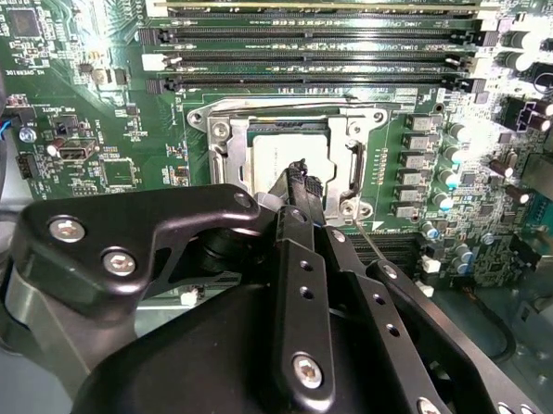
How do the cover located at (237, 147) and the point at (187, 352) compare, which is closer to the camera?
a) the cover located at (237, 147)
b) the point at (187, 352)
b)
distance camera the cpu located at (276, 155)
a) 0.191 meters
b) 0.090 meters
a)
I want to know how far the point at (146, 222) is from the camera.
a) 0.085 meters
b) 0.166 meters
a)
